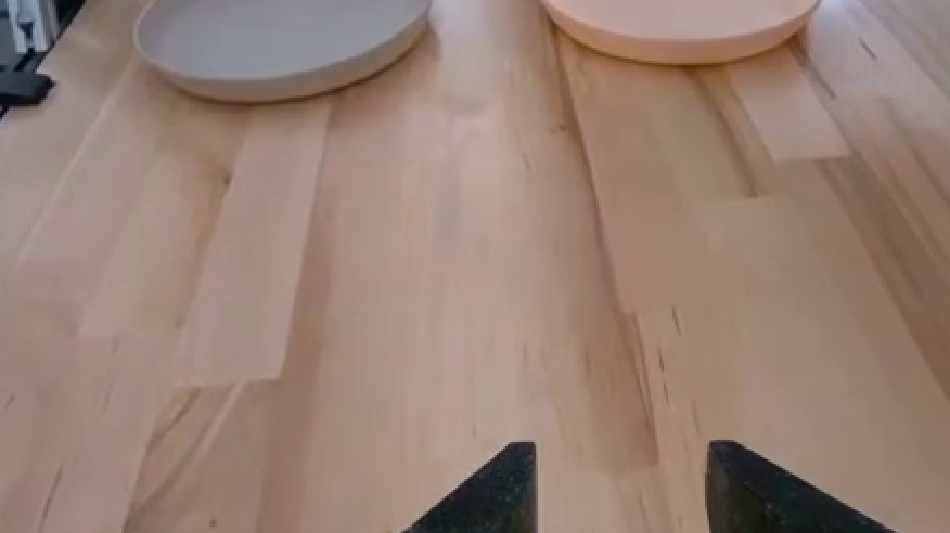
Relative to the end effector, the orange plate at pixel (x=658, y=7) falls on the right.
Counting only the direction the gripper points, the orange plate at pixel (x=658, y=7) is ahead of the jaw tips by 41 centimeters.
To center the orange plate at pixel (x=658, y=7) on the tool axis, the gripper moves 5 centimeters right and 10 centimeters up.
